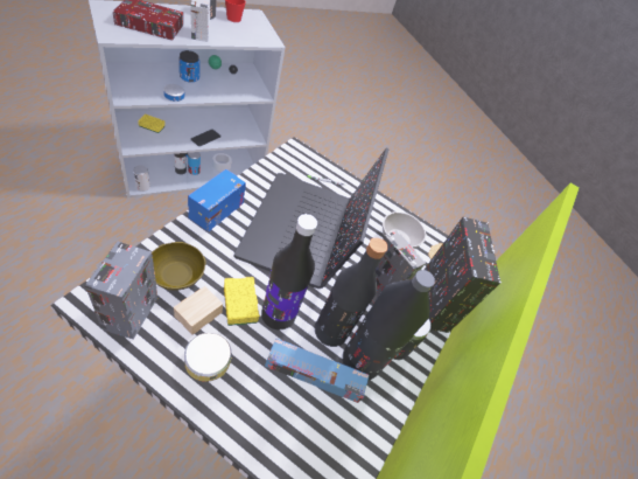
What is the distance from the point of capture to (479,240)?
842 mm

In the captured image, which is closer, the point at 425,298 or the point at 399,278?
the point at 425,298

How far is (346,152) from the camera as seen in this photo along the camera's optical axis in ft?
8.915

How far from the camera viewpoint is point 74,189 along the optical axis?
2.033 meters

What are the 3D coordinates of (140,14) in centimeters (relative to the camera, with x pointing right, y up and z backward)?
(-66.9, 84.1, -157.8)

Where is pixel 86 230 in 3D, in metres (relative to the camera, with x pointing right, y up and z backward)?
(-1.067, 0.039, -1.905)

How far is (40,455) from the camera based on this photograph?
1336 millimetres

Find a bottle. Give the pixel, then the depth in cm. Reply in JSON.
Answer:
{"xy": [289, 277], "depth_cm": 70.8}

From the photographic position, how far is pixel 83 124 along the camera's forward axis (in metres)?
2.327

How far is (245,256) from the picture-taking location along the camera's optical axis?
935 millimetres

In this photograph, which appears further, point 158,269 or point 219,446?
point 158,269

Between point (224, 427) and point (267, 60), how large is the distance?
1695mm

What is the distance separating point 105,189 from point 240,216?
138.4cm

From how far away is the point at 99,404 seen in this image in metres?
1.467

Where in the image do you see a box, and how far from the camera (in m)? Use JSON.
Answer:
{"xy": [124, 290], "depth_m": 0.664}

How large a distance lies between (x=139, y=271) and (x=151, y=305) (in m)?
0.140

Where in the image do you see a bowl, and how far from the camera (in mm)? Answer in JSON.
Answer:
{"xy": [405, 227], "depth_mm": 1111}

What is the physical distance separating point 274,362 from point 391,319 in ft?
0.836

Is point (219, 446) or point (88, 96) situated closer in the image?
point (219, 446)

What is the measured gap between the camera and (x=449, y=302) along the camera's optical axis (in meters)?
0.845
